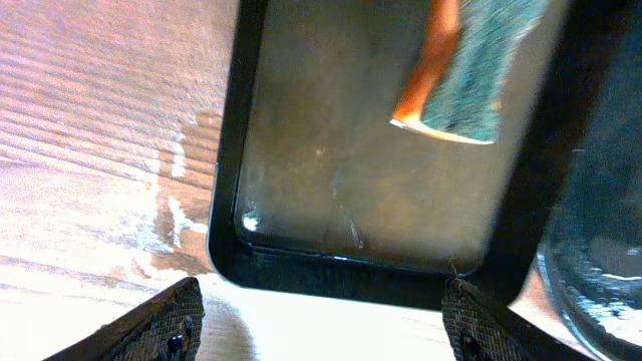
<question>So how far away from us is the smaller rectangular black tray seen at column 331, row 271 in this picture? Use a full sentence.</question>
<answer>The z-distance from the camera to the smaller rectangular black tray seen at column 331, row 271 is 8.0 inches.</answer>
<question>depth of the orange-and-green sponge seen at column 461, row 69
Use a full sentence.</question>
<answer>The depth of the orange-and-green sponge seen at column 461, row 69 is 6.6 inches.</answer>
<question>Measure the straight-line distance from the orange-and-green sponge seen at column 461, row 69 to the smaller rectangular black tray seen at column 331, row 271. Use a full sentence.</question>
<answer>In the real scene, the orange-and-green sponge seen at column 461, row 69 and the smaller rectangular black tray seen at column 331, row 271 are separated by 5.4 inches, point to point.</answer>
